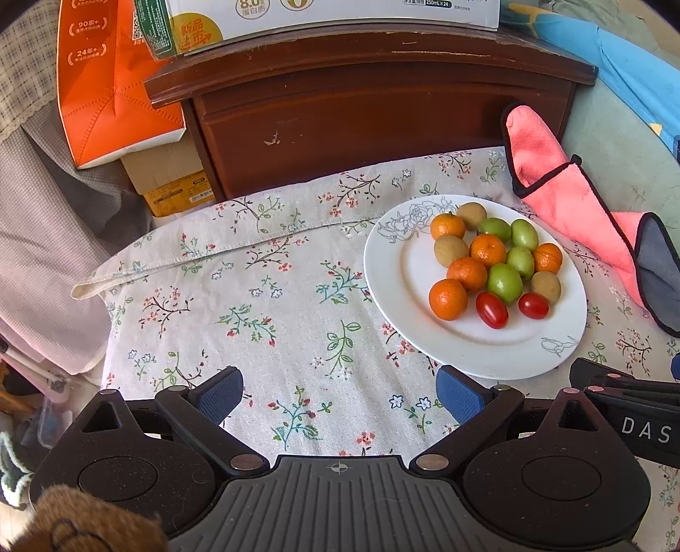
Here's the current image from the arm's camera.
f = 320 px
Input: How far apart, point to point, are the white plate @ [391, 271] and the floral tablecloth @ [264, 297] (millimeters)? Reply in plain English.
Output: Taking depth into account, the white plate @ [391, 271] and the floral tablecloth @ [264, 297] are 106 millimeters apart.
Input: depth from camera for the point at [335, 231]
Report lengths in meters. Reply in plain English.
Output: The estimated depth of the point at [335, 231] from the camera is 0.300 meters.
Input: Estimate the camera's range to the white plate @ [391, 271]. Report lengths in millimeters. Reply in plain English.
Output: The distance from the camera to the white plate @ [391, 271] is 250 millimeters.
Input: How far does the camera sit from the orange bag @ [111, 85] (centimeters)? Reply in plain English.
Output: The orange bag @ [111, 85] is at a depth of 24.1 centimeters.
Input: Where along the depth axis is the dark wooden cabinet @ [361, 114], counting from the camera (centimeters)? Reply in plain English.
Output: The z-distance from the camera to the dark wooden cabinet @ [361, 114] is 26.5 centimeters.
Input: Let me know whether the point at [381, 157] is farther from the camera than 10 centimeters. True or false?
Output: True.
